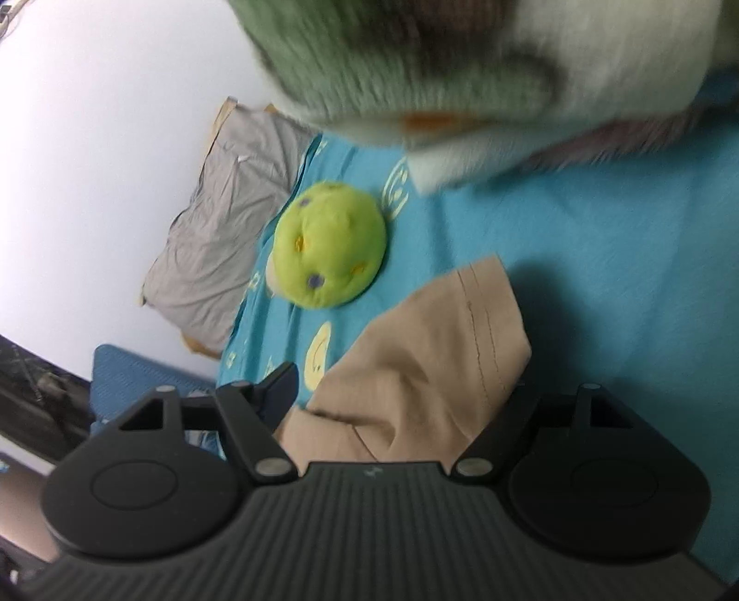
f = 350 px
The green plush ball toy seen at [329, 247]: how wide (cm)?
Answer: About 9.1 cm across.
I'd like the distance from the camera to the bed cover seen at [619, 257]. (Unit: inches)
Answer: 4.1 in or so.
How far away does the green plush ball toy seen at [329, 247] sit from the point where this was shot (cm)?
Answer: Somewhere near 26.0 cm.
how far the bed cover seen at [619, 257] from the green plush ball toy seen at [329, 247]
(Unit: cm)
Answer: The distance is about 20.1 cm.
